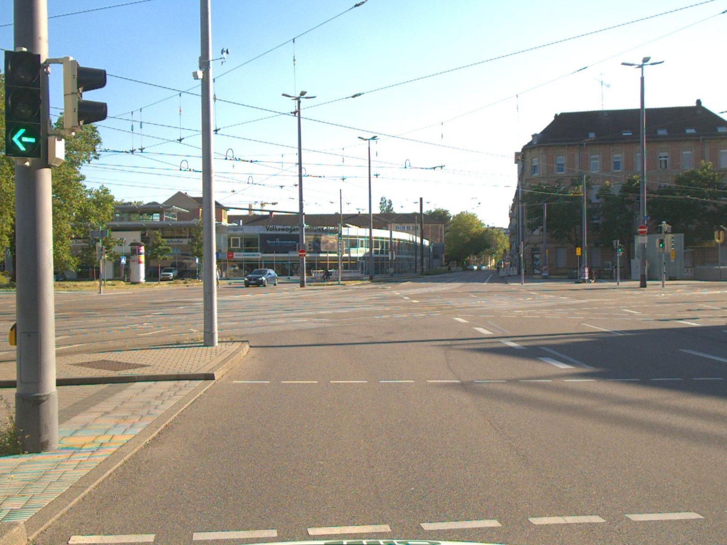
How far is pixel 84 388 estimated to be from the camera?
31.2ft

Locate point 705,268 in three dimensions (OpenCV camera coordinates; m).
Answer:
(32.58, -0.37, 70.77)

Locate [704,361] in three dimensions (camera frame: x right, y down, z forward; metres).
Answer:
(6.08, 1.52, 13.27)

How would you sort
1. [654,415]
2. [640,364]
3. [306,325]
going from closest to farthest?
[654,415], [640,364], [306,325]

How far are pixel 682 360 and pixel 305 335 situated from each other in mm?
7967

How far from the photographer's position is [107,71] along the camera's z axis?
6.08m

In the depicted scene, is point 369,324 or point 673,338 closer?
point 673,338

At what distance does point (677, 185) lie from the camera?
79.1 m

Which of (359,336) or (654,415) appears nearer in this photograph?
(654,415)

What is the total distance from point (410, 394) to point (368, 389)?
688mm

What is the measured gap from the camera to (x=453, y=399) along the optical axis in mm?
8946

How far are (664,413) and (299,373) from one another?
510 cm

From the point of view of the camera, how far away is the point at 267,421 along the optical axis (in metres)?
7.52

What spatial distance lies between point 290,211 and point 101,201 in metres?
31.6

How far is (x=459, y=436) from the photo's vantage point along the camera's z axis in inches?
275

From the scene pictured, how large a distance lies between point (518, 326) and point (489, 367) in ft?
25.8

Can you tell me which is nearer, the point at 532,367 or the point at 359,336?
the point at 532,367

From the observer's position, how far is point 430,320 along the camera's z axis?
21.0 meters

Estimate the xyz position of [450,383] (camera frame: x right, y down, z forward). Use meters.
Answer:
(1.20, 1.48, 10.29)

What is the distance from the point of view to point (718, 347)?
15.7 meters

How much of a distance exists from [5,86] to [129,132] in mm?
16348

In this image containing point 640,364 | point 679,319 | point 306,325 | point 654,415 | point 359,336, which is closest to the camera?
point 654,415

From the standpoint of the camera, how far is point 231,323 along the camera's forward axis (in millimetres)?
20444
